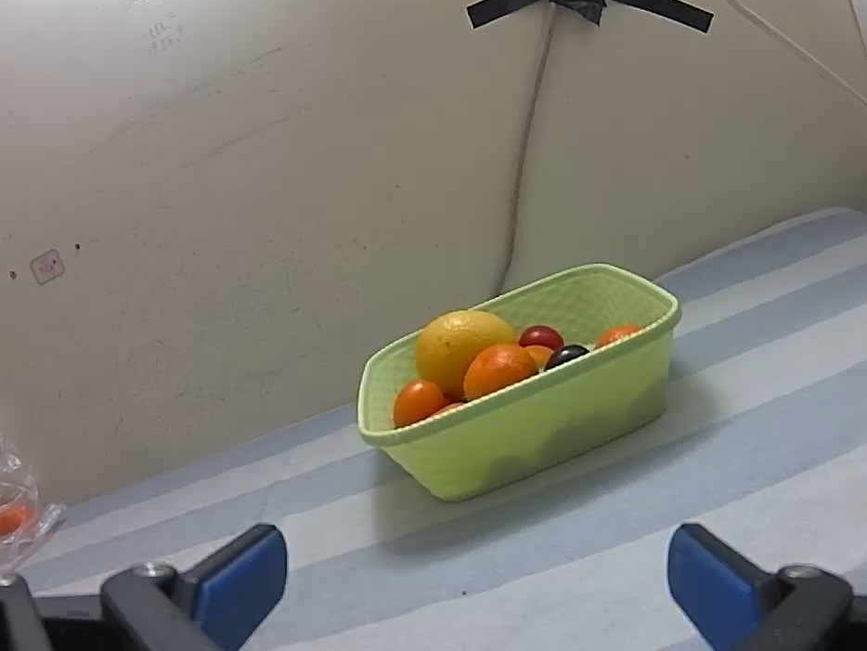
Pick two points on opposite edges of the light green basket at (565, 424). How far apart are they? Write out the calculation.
Actual span ≈ 15.8 cm
Edge pixels: (373, 444), (679, 316)
Span in pixels = √((679 - 373)² + (444 - 316)²) = 332 px
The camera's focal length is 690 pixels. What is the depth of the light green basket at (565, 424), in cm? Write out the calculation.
Depth = focal length · actual span / span in pixels = 690 · 15.8 / 332 = 32.8 cm
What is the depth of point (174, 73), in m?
0.486
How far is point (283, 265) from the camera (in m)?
0.550
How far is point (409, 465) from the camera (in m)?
0.337
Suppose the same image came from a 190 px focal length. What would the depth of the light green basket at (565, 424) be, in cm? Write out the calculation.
Depth = focal length · actual span / span in pixels = 190 · 15.8 / 332 = 9.0 cm
